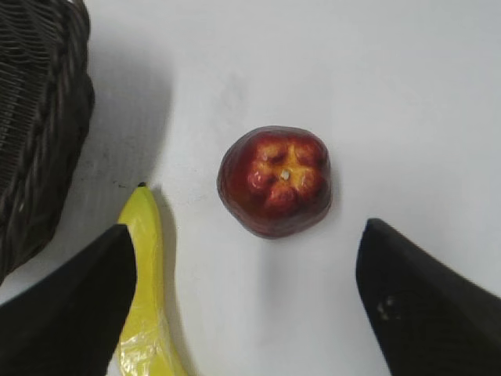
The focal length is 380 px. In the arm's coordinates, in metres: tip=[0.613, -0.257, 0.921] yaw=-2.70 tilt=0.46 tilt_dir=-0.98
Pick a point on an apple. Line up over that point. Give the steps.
Apple: pixel (275, 181)
Spot straight below the gripper: (256, 225)
Error right in the picture ≈ 0.010 m
Error up in the picture ≈ 0.024 m
Picture right, in the arm's axes = (cos(yaw), sin(yaw)) = (cos(-2.70), sin(-2.70)) = (-0.904, -0.427)
Picture up, in the arm's axes = (-sin(yaw), cos(yaw)) = (0.427, -0.904)
Move = error right × picture right + error up × picture up = 0.010 × (-0.904, -0.427) + 0.024 × (0.427, -0.904) = (0.001, -0.026) m
Goal = tip + move = (0.613, -0.257) + (0.001, -0.026) = (0.614, -0.283) m
Distance to move = √(0.001² + (-0.026)²) = 0.026 m
Lined up before the move (within 0.02 m)? 0.026 ≥ 0.02, so no
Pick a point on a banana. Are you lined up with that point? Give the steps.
Banana: pixel (148, 291)
Spot straight below the gripper: (256, 225)
Error right in the picture ≈ -0.066 m
Error up in the picture ≈ -0.042 m
Picture right, in the arm's axes = (cos(yaw), sin(yaw)) = (cos(-2.70), sin(-2.70)) = (-0.904, -0.427)
Picture up, in the arm's axes = (-sin(yaw), cos(yaw)) = (0.427, -0.904)
Move = error right × picture right + error up × picture up = -0.066 × (-0.904, -0.427) + (-0.042) × (0.427, -0.904) = (0.042, 0.066) m
Goal = tip + move = (0.613, -0.257) + (0.042, 0.066) = (0.655, -0.191) m
Distance to move = √(0.042² + 0.066²) = 0.078 m
Lined up (within 0.02 m)? 0.078 ≥ 0.02, so no
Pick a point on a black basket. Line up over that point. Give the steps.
Black basket: pixel (35, 124)
Spot straight below the gripper: (256, 225)
Error right in the picture ≈ -0.095 m
Error up in the picture ≈ 0.048 m
Picture right, in the arm's axes = (cos(yaw), sin(yaw)) = (cos(-2.70), sin(-2.70)) = (-0.904, -0.427)
Picture up, in the arm's axes = (-sin(yaw), cos(yaw)) = (0.427, -0.904)
Move = error right × picture right + error up × picture up = -0.095 × (-0.904, -0.427) + 0.048 × (0.427, -0.904) = (0.106, -0.003) m
Goal = tip + move = (0.613, -0.257) + (0.106, -0.003) = (0.719, -0.260) m
Distance to move = √(0.106² + (-0.003)²) = 0.106 m
Lined up before the move (within 0.02 m)? 0.106 ≥ 0.02, so no
